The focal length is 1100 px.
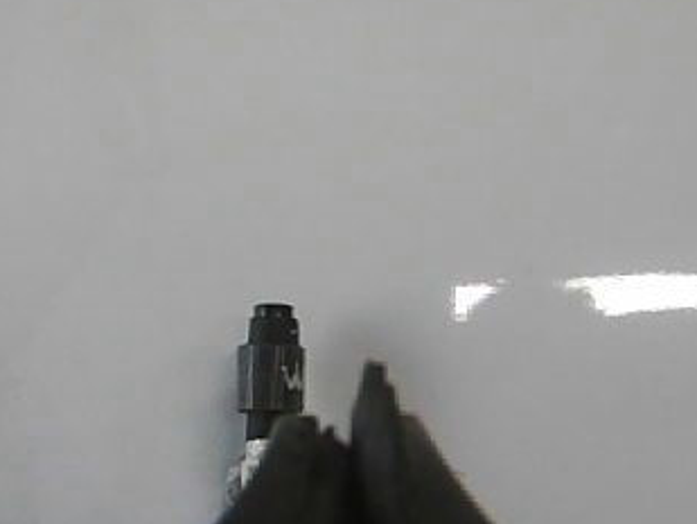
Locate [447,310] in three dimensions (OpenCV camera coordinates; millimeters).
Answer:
(33, 16, 373)

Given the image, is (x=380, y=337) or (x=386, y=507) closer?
(x=386, y=507)

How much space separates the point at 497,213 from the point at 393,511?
0.282 meters

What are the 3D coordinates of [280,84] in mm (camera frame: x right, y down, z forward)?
(-24, -62, 385)

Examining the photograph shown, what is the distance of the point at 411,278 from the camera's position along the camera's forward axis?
375mm

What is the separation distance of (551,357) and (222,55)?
154 mm

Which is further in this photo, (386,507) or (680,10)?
(680,10)

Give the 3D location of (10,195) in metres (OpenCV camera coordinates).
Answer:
(-0.117, -0.023, 0.383)

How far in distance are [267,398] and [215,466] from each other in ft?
0.132

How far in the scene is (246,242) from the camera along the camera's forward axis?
0.378m

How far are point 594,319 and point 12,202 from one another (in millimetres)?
203

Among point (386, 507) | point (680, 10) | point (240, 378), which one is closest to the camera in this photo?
point (386, 507)

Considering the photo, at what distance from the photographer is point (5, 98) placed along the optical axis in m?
0.388

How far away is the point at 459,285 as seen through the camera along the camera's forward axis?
1.226 feet

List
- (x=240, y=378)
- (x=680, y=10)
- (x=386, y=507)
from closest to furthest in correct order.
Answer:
(x=386, y=507) < (x=240, y=378) < (x=680, y=10)

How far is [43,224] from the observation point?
1.251ft

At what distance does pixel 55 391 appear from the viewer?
37.3 centimetres

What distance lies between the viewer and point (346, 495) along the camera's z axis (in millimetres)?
119

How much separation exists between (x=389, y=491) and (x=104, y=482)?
28.2 centimetres

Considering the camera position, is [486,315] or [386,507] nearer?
[386,507]

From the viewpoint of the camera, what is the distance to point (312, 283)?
14.78 inches

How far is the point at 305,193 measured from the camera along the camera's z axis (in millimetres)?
379

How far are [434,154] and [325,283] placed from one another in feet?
0.190
